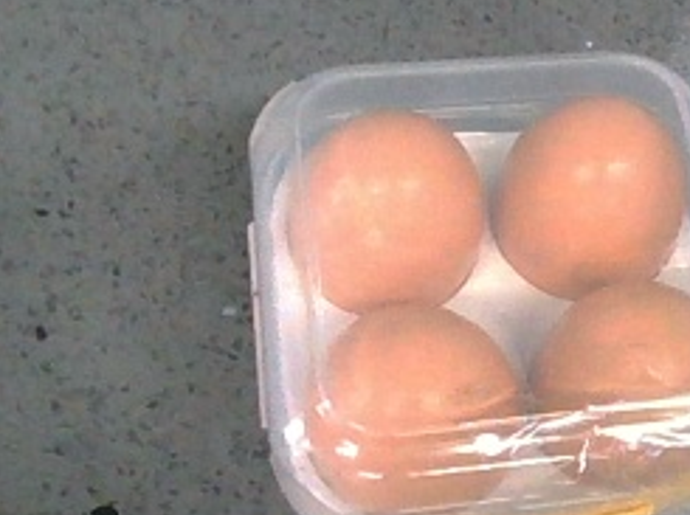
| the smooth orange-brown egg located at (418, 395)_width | 3.9 centimeters. |
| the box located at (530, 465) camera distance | 20.5 centimeters. |
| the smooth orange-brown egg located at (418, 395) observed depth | 20.5 centimeters. |
